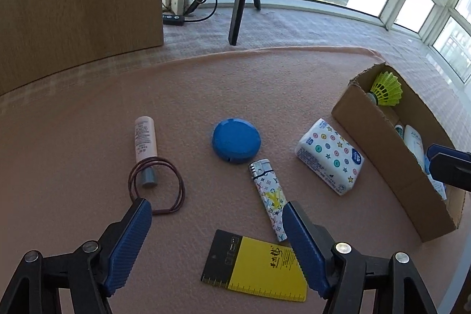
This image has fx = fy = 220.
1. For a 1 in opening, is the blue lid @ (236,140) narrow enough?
No.
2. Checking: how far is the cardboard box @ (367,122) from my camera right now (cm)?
23.3 cm.
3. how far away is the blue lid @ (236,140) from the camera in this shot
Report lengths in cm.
22.4 cm.
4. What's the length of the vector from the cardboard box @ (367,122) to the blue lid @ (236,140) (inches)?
6.7 in.
